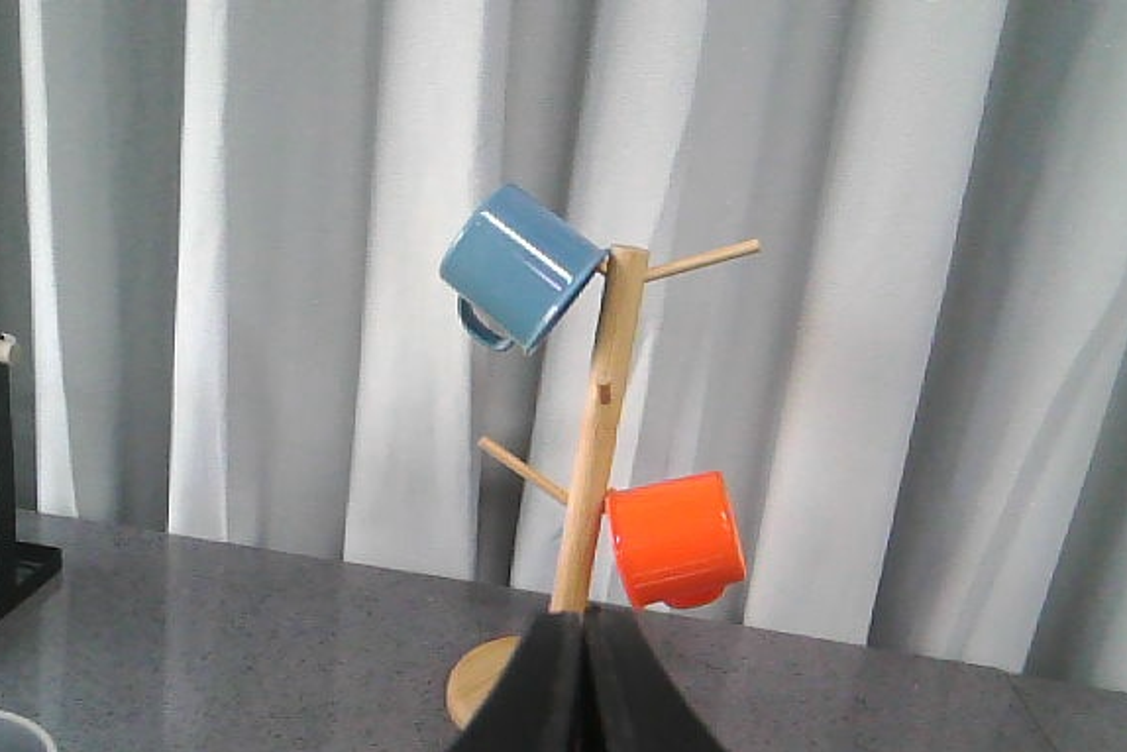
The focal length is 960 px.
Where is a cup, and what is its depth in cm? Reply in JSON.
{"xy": [517, 264], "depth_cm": 50.0}
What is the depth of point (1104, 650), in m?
0.744
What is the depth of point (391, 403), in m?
0.713
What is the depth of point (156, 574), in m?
0.682
